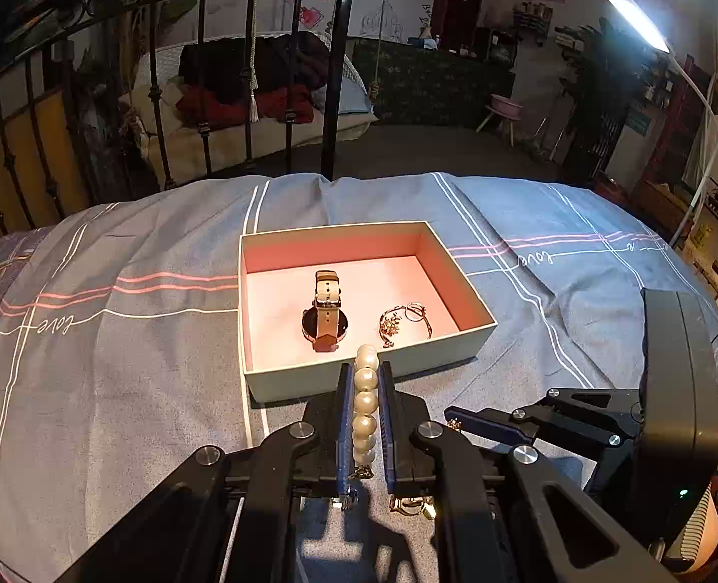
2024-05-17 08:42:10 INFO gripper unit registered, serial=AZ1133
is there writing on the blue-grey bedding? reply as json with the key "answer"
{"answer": "yes"}
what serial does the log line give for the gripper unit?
AZ1133
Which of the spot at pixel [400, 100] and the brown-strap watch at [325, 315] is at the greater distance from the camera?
The spot at pixel [400, 100].
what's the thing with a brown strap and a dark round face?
a wristwatch
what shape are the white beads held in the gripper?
round
